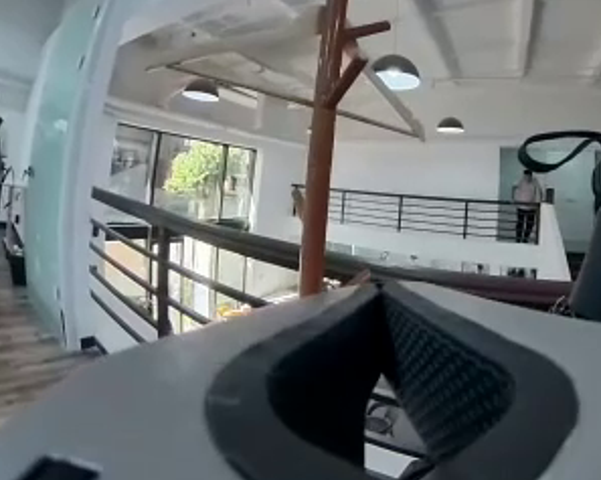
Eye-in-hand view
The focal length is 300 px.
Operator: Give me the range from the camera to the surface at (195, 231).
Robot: 1.38 meters
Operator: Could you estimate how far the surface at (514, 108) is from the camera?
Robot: 4.46 meters
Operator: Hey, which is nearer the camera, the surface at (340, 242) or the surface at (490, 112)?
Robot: The surface at (490, 112)
